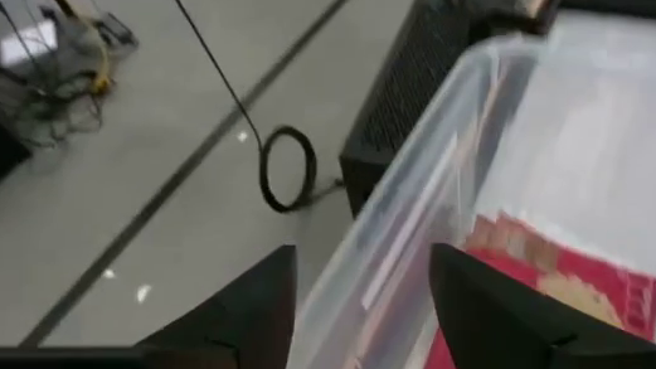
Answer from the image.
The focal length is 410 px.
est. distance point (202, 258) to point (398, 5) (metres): 1.61
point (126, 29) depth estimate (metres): 2.51
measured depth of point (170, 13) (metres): 2.55
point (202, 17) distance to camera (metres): 2.43
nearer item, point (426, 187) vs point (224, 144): point (426, 187)
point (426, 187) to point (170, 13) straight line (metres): 2.76
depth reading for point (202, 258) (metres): 1.38
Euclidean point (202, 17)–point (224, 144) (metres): 1.14
